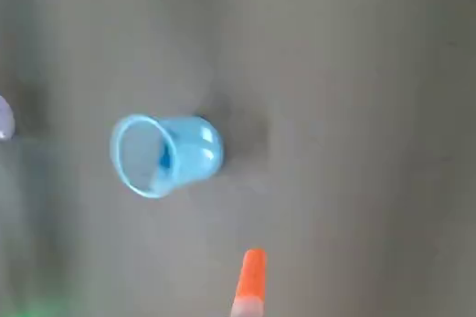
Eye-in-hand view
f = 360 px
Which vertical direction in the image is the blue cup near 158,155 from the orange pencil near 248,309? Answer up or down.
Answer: up
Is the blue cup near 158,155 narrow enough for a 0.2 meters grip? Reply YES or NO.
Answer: YES
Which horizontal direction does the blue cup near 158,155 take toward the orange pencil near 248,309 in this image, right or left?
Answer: right
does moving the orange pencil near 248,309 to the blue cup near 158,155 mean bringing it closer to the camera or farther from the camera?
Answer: farther
